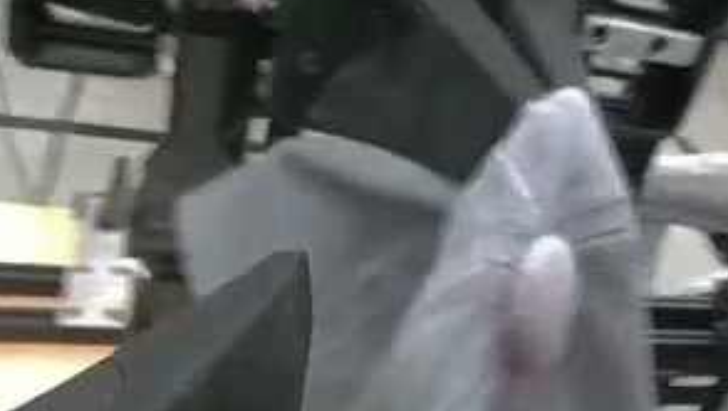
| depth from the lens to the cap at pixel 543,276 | 4 inches |
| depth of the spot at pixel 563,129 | 4 inches |
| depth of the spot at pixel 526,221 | 4 inches |
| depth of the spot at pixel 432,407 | 4 inches |
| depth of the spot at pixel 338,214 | 6 inches |
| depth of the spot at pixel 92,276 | 28 inches |
